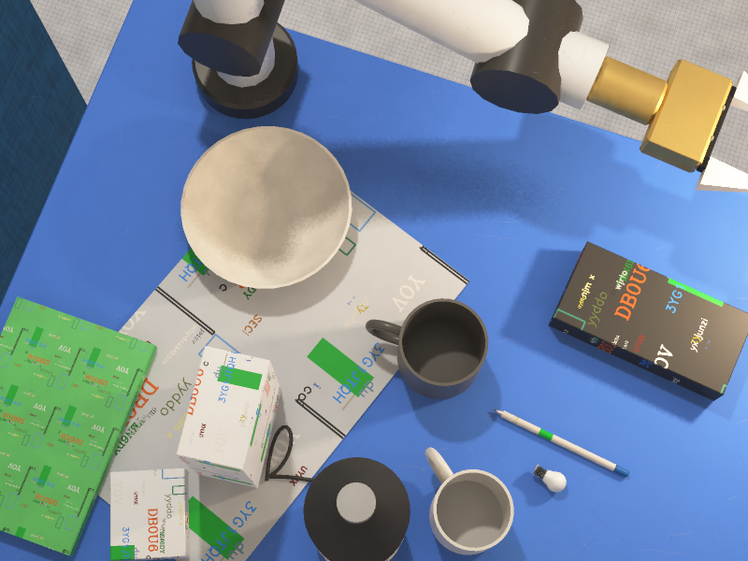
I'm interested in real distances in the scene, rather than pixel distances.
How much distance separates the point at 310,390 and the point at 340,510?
0.344m

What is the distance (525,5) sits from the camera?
117.0 cm

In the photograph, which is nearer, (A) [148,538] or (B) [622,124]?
(A) [148,538]

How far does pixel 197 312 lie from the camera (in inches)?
51.62

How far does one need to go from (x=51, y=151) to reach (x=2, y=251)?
17.1 cm

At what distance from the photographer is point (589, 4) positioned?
7.979 ft

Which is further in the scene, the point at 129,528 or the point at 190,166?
the point at 190,166

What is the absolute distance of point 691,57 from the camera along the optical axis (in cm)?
240.4

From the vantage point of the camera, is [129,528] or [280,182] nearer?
[129,528]

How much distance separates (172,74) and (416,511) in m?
0.544

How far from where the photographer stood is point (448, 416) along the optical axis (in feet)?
4.223

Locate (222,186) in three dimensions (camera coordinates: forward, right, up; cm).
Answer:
(133.5, -16.2, 10.0)

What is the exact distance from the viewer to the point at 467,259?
1.331 m

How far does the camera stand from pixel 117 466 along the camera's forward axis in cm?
126.9

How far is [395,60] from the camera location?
2399mm

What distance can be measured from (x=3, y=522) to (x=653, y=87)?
2.484 feet

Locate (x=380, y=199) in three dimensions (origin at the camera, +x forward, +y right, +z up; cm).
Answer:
(134.7, 0.7, 8.7)
